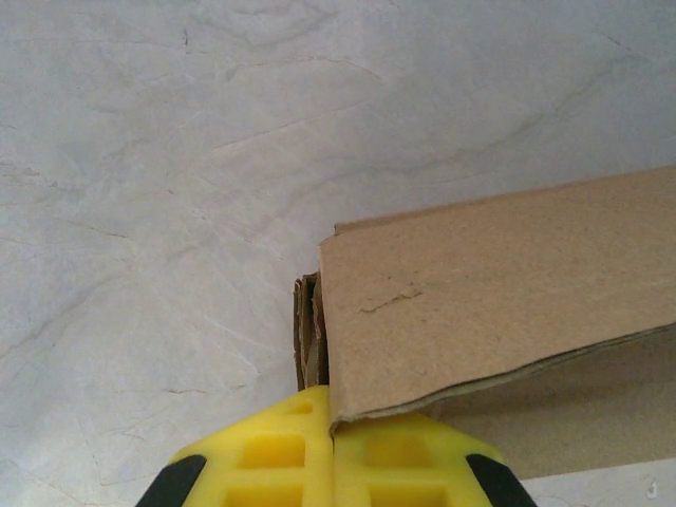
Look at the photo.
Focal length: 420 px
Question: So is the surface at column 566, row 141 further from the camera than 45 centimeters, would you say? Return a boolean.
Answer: False

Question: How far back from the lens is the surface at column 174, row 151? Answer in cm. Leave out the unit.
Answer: 27.0

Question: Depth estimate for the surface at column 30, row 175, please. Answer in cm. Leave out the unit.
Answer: 26.9

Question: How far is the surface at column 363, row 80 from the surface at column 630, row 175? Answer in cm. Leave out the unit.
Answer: 17.8

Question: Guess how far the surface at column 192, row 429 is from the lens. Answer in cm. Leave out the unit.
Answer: 24.3

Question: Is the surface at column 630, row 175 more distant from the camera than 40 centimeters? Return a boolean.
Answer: False

